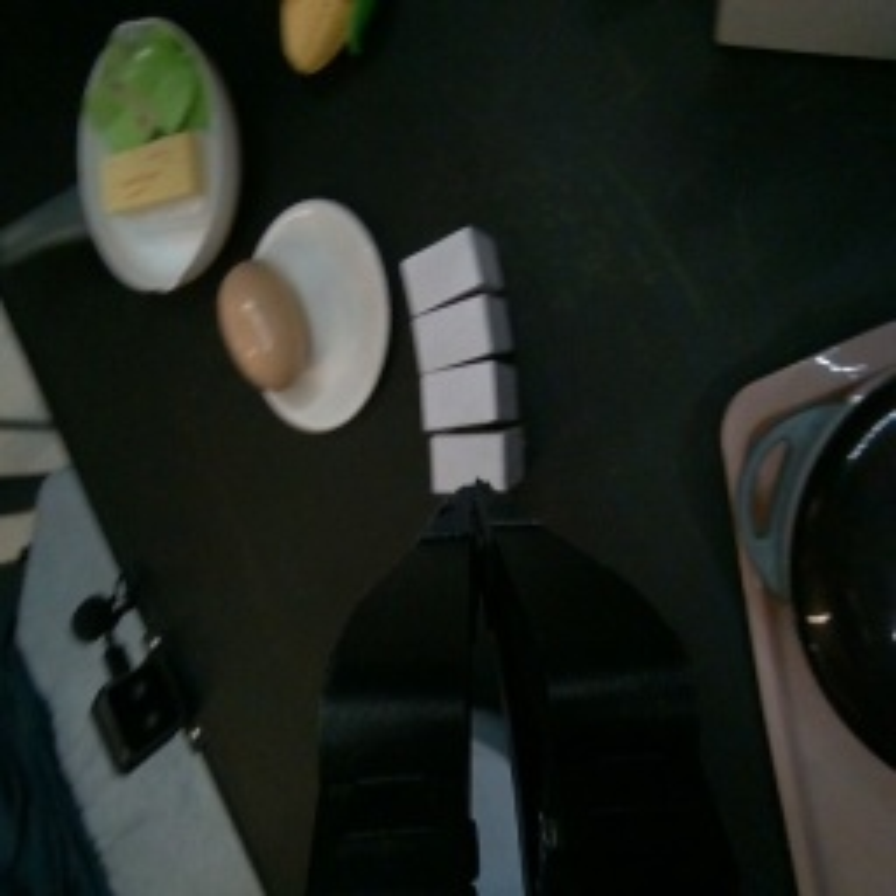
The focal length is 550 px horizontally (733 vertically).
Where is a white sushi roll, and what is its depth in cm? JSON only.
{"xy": [460, 334], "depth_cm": 27.2}
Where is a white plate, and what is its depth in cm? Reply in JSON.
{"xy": [334, 253], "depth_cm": 33.2}
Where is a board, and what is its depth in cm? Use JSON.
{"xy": [768, 638], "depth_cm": 25.0}
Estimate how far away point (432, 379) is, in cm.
27.8
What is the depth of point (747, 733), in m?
0.262
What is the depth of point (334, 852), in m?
0.066
